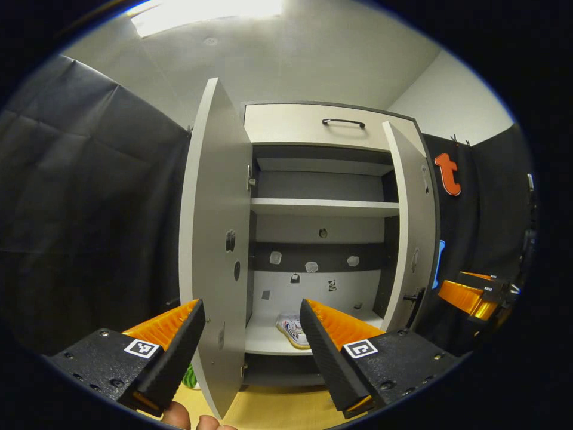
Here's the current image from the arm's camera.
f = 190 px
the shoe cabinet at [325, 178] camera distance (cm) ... 69
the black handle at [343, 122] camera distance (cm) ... 43
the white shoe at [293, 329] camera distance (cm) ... 46
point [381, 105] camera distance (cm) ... 181
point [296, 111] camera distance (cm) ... 42
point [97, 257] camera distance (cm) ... 34
